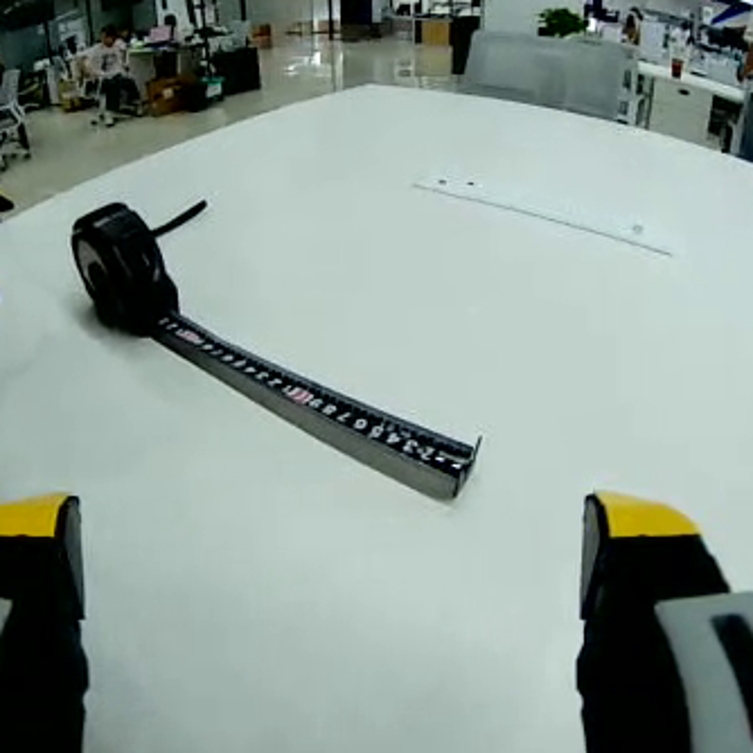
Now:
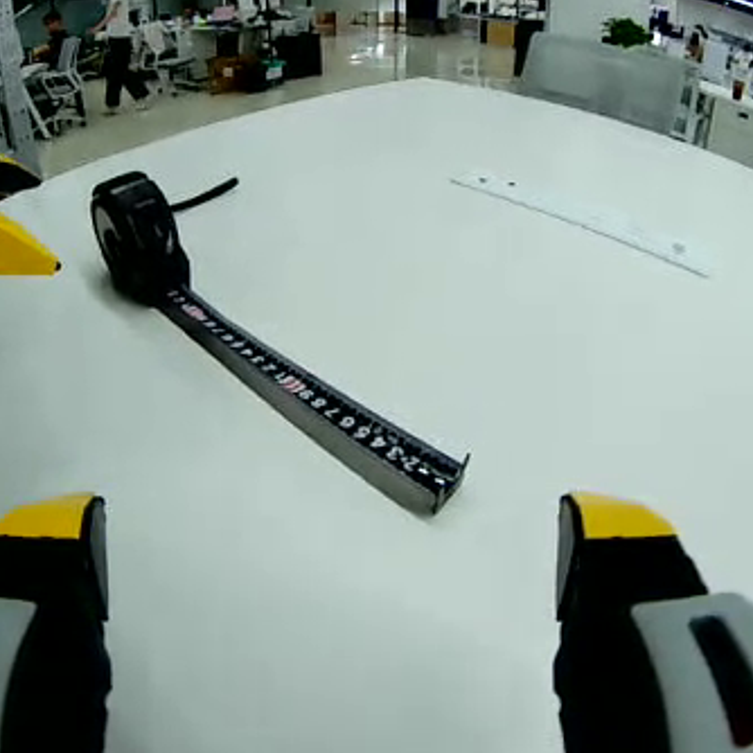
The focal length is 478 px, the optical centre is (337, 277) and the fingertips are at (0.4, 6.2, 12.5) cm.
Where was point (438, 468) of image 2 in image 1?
[453, 454]
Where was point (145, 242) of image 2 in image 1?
[133, 271]
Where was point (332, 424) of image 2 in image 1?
[346, 428]
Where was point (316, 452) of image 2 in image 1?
[330, 454]
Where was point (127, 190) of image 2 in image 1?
[110, 222]
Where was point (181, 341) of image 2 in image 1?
[178, 365]
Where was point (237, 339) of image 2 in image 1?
[238, 358]
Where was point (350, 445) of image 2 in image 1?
[366, 444]
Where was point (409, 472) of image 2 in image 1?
[427, 461]
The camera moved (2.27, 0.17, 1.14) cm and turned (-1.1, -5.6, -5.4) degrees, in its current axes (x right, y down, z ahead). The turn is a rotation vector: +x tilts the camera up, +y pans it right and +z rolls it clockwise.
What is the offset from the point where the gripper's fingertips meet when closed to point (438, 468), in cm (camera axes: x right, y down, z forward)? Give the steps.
Match in image 1: (453, 454)
Lens distortion: noticeable, but triangulation still works here
Corrected for the turn = (453, 454) rotated by (1.1, 5.6, 5.4) degrees = (485, 461)
Parallax in x = 485 - 438 = 47 px
Pixels from centre = 485 - 337 = 148 px
Depth = (focal length * move right - pixels from centre * move ahead) / parallax = (478 * 2.27 - 148 * 1.14) / 47 = (1085.06 - 168.72) / 47 = 916.34 / 47 = 19.5 cm
Right of the camera ≈ 4.4 cm
Down from the camera ≈ 8.5 cm
Offset = (right, down, depth) - fingertips = (4.4, 8.5, 19.5) - (0.4, 6.2, 12.5) = (4.0, 2.3, 7.0) cm
Is that point where the fingertips would close? no
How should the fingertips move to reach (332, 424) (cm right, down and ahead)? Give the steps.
Match in image 1: (346, 428)
Lens distortion: small
Corrected for the turn = (346, 428) rotated by (1.1, 5.6, 5.4) degrees = (379, 421)
Parallax in x = 379 - 332 = 47 px
Pixels from centre = 379 - 337 = 42 px
Depth = (focal length * move right - pixels from centre * move ahead) / parallax = (478 * 2.27 - 42 * 1.14) / 47 = (1085.06 - 47.88) / 47 = 1037.18 / 47 = 22.1 cm
Right of the camera ≈ -0.2 cm
Down from the camera ≈ 7.1 cm
Offset = (right, down, depth) - fingertips = (-0.2, 7.1, 22.1) - (0.4, 6.2, 12.5) = (-0.6, 0.9, 9.6) cm
Is that point where the fingertips would close? no
